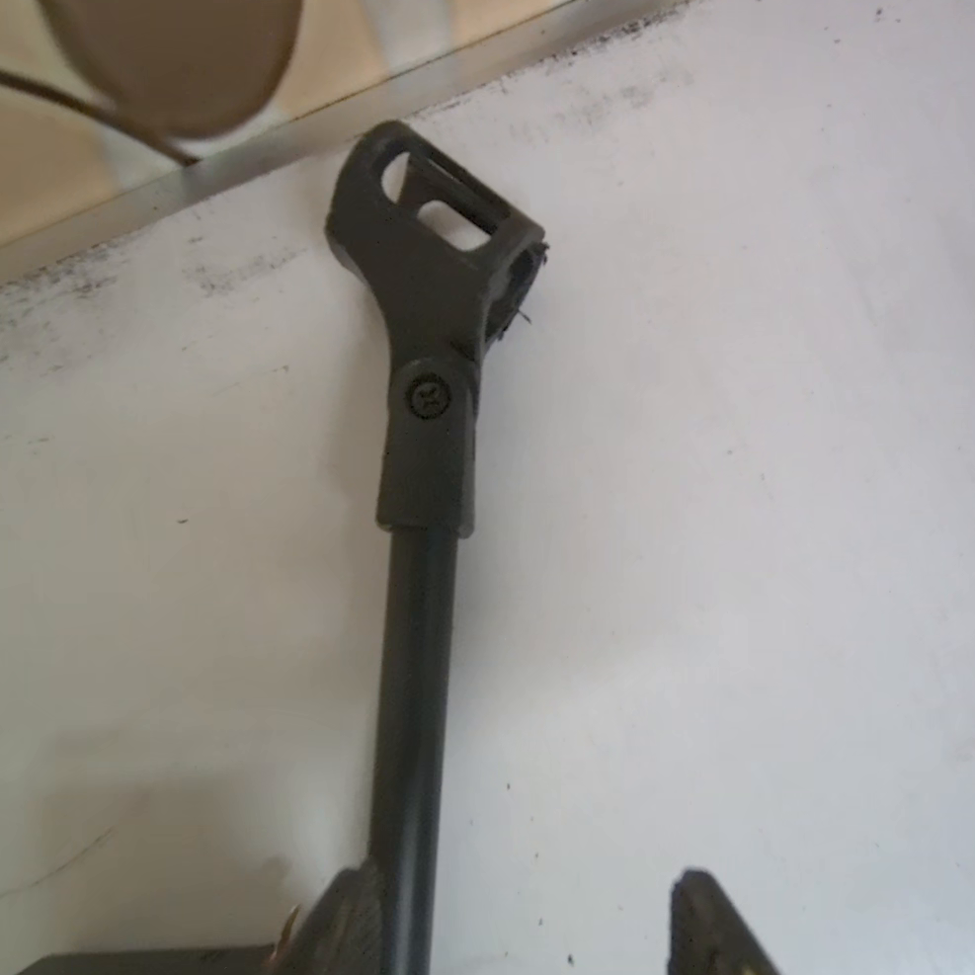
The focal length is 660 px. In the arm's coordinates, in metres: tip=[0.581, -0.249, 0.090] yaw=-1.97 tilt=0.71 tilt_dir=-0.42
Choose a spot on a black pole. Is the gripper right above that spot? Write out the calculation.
Black pole: at (416, 708)
Where the gripper would land: (523, 824)
Gap right in the picture ≈ -0.025 m
Gap up in the picture ≈ 0.025 m
Picture right, in the arm's axes = (cos(yaw), sin(yaw)) = (cos(-1.97), sin(-1.97)) = (-0.389, -0.921)
Picture up, in the arm's axes = (-sin(yaw), cos(yaw)) = (0.921, -0.389)
Move = gap right × picture right + gap up × picture up = -0.025 × (-0.389, -0.921) + 0.025 × (0.921, -0.389) = (0.033, 0.013) m
New position = tip + move = (0.581, -0.249) + (0.033, 0.013) = (0.614, -0.236) m
Distance to move = √(0.033² + 0.013²) = 0.035 m
Lined up (within 0.02 m)? 0.035 ≥ 0.02, so no
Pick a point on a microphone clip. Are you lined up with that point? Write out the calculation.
Microphone clip: at (435, 237)
Where the gripper would land: (523, 824)
Gap right in the picture ≈ -0.021 m
Gap up in the picture ≈ 0.127 m
Picture right, in the arm's axes = (cos(yaw), sin(yaw)) = (cos(-1.97), sin(-1.97)) = (-0.389, -0.921)
Picture up, in the arm's axes = (-sin(yaw), cos(yaw)) = (0.921, -0.389)
Move = gap right × picture right + gap up × picture up = -0.021 × (-0.389, -0.921) + 0.127 × (0.921, -0.389) = (0.125, -0.030) m
New position = tip + move = (0.581, -0.249) + (0.125, -0.030) = (0.706, -0.279) m
Distance to move = √(0.125² + (-0.030)²) = 0.129 m
Lined up (within 0.02 m)? 0.129 ≥ 0.02, so no
